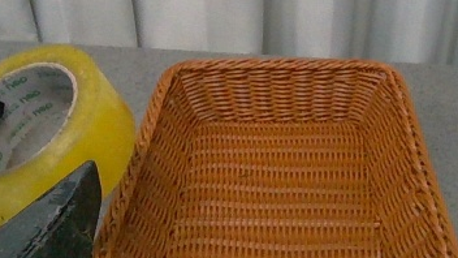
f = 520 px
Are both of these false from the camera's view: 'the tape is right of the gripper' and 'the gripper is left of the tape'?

Yes

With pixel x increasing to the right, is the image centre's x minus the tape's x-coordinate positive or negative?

Positive

